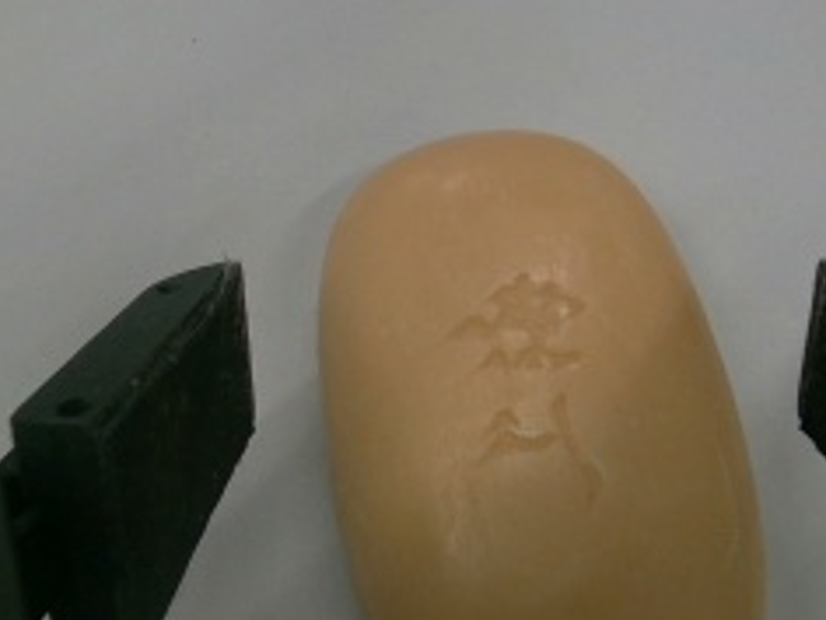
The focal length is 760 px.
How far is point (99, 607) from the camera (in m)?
0.067
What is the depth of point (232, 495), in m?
0.119
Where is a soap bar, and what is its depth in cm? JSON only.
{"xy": [544, 474], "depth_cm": 9.5}
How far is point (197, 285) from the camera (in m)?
0.090
